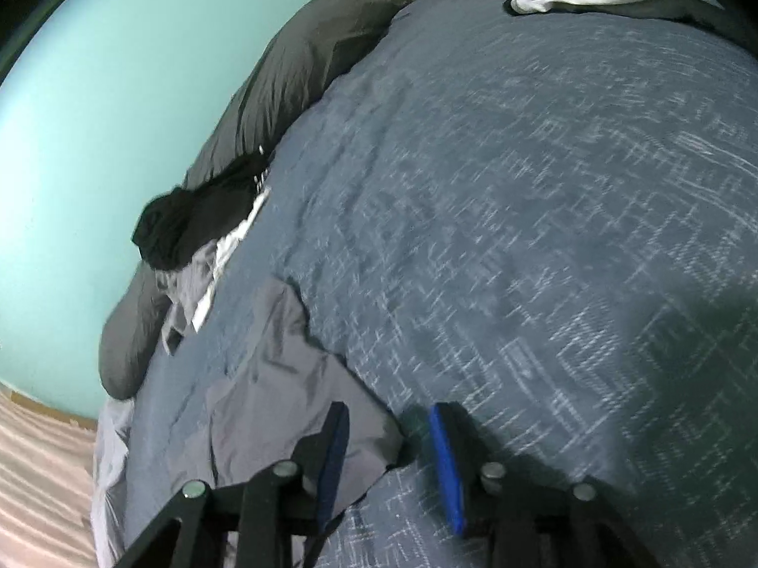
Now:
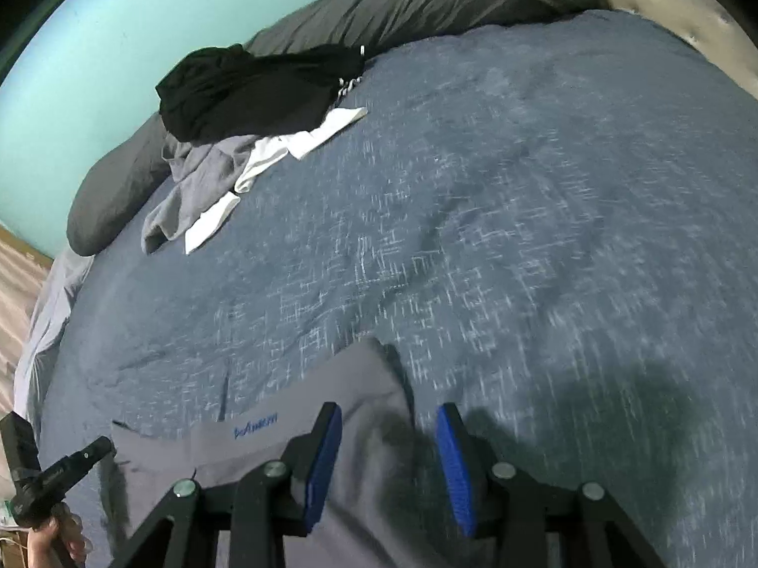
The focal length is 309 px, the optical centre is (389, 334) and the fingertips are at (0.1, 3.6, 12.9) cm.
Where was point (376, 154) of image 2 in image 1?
[279, 208]
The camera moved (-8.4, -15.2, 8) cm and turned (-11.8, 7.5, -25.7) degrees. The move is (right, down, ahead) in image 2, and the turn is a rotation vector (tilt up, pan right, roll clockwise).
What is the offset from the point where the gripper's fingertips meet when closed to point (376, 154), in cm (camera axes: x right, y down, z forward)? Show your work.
Same point in image 1: (279, 208)
Lens distortion: too large to triangulate
Depth: about 26.1 cm
Right of the camera: about -1.2 cm
Down from the camera: about -17.3 cm
From the fingertips = (right, down, depth) - fingertips = (-1.2, -17.3, 26.1) - (0.1, 3.6, 12.9) = (-1.3, -20.9, 13.2) cm
Is that point where the fingertips would close? no
